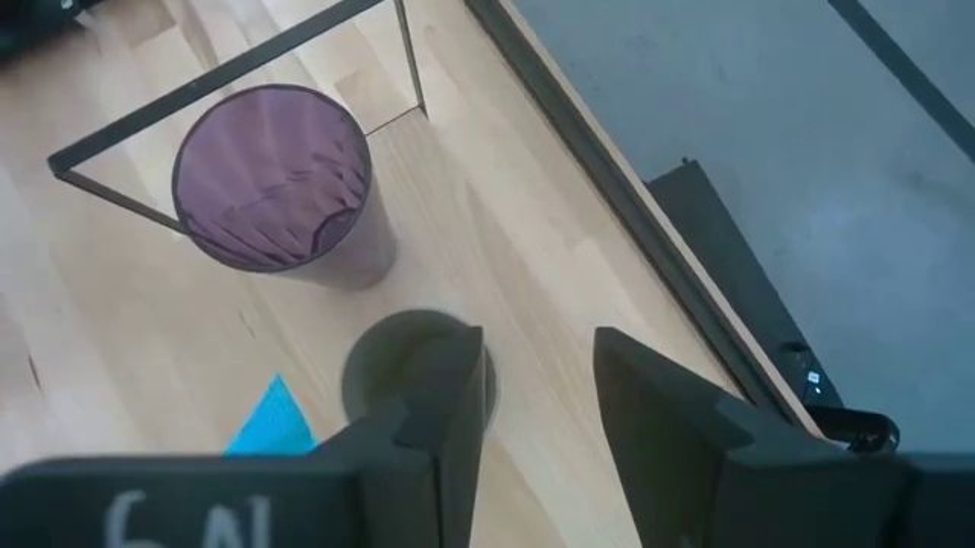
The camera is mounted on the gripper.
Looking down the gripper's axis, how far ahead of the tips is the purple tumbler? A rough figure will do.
19 cm in the pointing direction.
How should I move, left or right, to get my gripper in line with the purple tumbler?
It's left for the purple tumbler.
